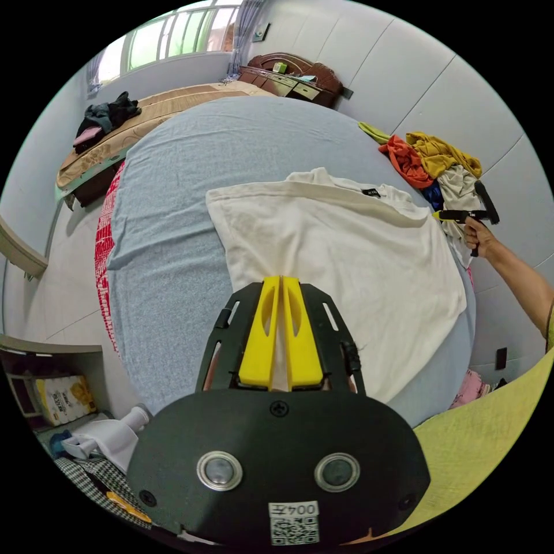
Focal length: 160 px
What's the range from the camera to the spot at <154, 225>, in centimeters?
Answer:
20.7 centimeters
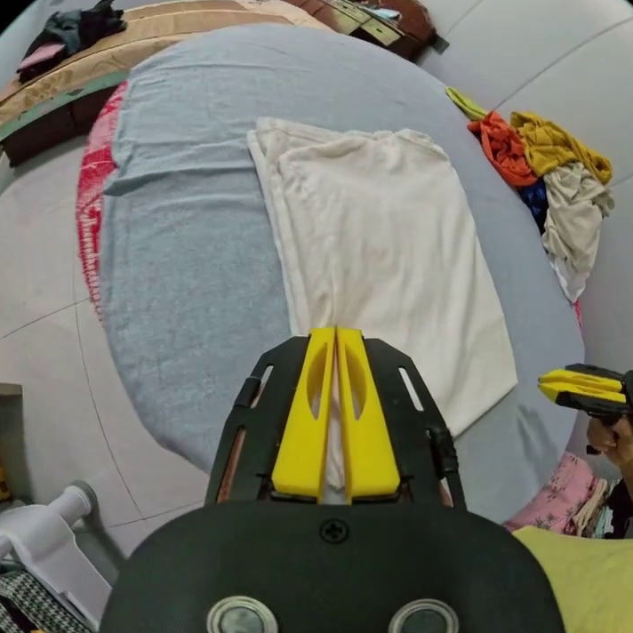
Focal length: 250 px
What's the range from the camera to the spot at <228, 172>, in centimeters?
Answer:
27.1 centimeters
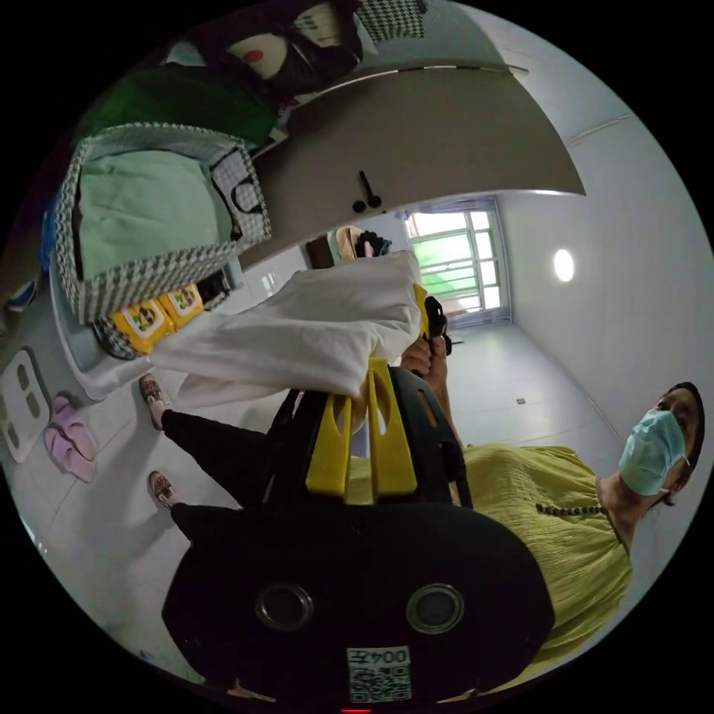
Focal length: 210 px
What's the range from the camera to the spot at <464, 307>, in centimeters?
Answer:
528.3 centimeters
